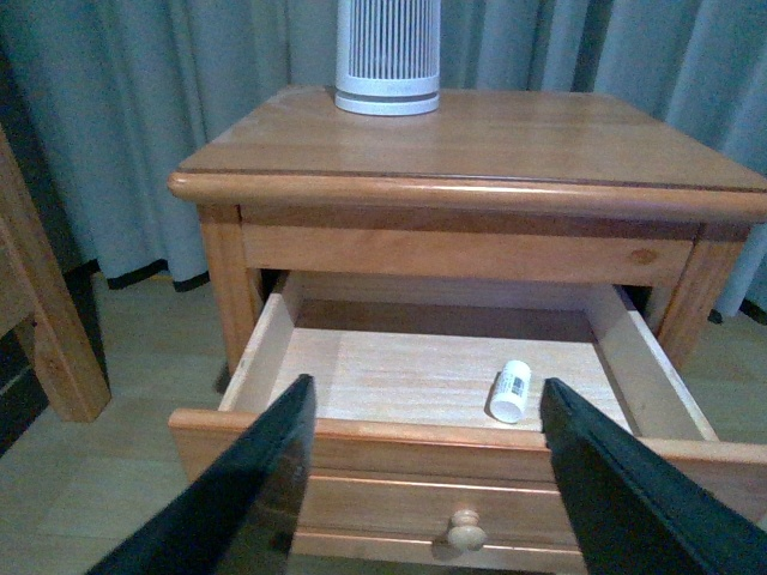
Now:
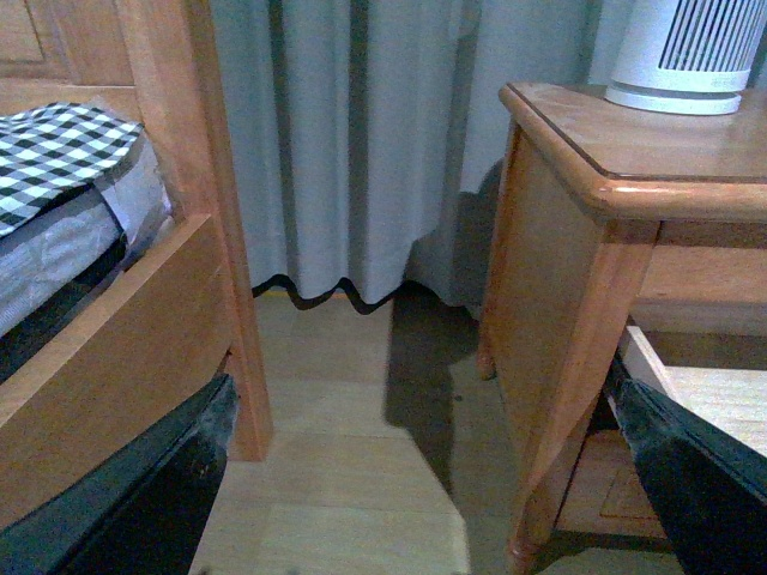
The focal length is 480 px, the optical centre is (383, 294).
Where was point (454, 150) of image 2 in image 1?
hidden
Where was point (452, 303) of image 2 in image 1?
hidden
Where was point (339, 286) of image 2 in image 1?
hidden
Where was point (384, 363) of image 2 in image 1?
hidden
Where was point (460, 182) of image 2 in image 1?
hidden
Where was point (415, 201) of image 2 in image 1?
hidden
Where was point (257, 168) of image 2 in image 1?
hidden
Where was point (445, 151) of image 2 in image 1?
hidden
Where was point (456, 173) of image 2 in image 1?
hidden
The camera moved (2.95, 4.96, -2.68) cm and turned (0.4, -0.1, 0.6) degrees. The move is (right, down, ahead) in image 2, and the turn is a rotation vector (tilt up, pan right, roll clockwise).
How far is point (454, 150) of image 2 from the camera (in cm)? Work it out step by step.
In image 1: hidden, so can't triangulate
Depth ≈ 84.6 cm
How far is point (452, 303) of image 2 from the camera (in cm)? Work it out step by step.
In image 1: hidden, so can't triangulate
Depth ≈ 98.6 cm
